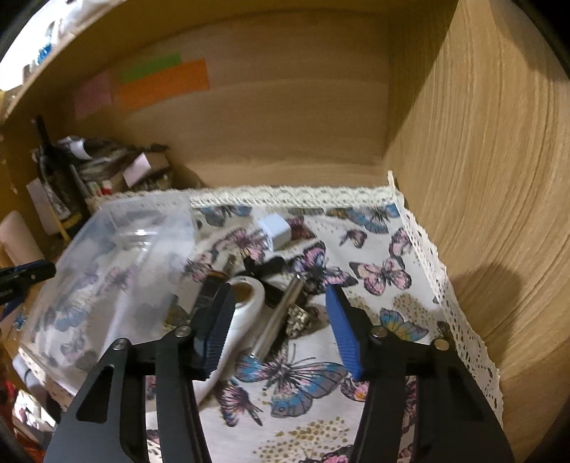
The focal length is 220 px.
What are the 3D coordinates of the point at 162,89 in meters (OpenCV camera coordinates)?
(-0.222, -0.279, 0.306)

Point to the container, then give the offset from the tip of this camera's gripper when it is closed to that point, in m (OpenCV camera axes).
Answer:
(118,264), offset (-0.246, 0.005, 0.139)

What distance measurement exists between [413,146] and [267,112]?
246 millimetres

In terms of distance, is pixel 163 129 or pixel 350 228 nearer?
pixel 350 228

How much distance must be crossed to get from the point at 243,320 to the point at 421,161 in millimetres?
278

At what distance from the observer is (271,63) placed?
0.28 meters

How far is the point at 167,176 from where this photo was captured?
1.231 ft

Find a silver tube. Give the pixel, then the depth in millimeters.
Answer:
[281, 313], 200 millimeters

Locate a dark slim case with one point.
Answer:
[210,289]

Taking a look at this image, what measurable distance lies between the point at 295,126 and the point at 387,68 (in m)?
0.20

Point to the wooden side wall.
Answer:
[481,178]

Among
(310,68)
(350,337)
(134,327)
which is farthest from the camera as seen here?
(310,68)

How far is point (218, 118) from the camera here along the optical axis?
1.155 feet

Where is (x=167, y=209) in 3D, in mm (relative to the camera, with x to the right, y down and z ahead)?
(-154, -37, 278)

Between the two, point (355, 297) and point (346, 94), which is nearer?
point (355, 297)

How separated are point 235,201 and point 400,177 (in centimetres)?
27.2

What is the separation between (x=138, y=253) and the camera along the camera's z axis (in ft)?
0.94

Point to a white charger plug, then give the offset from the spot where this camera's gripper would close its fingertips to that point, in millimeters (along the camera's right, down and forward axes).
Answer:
(274, 230), offset (-6, -44, 131)

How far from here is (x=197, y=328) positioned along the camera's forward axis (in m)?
0.07

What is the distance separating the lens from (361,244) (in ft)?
0.91

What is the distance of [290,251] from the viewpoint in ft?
0.91

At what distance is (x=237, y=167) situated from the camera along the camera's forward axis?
414 millimetres
